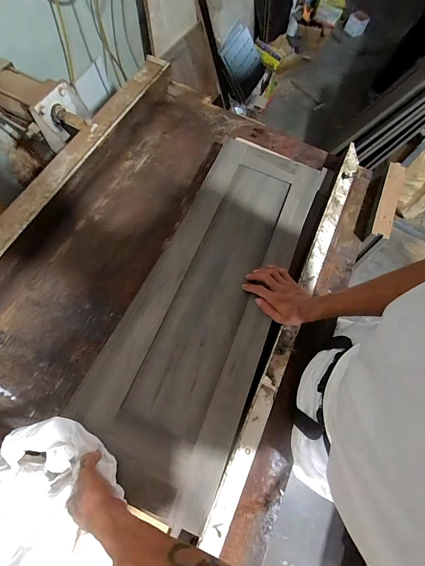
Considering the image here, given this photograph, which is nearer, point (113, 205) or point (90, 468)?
point (90, 468)

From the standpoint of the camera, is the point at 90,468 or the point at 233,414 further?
the point at 233,414

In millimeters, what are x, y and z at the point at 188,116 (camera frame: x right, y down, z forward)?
(-78, -538, 893)

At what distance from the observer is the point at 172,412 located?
517 millimetres

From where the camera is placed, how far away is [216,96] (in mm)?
1874

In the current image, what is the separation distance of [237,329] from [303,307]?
14.4cm

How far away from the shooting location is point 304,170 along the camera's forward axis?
0.791 metres

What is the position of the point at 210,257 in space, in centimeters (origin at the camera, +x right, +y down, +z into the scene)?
(-0.4, -5.9, 65.3)

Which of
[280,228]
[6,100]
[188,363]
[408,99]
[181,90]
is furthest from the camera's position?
[408,99]

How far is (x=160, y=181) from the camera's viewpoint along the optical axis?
2.598 feet

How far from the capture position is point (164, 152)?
2.704 ft

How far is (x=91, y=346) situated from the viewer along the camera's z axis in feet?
1.997

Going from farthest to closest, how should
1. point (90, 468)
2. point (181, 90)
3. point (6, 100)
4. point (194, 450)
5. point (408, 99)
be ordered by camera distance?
1. point (408, 99)
2. point (181, 90)
3. point (6, 100)
4. point (194, 450)
5. point (90, 468)

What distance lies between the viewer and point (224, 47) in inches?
72.84

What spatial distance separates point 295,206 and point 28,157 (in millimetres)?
1074

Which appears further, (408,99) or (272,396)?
(408,99)

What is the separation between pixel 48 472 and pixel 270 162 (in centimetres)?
84.8

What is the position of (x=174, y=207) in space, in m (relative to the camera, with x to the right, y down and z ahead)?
(-0.108, -0.214, 0.781)

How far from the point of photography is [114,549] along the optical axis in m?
0.335

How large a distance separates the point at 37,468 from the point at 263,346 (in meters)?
0.454

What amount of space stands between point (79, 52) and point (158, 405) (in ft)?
4.335

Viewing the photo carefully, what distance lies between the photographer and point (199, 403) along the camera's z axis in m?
0.527

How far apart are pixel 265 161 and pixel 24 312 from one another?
0.719m
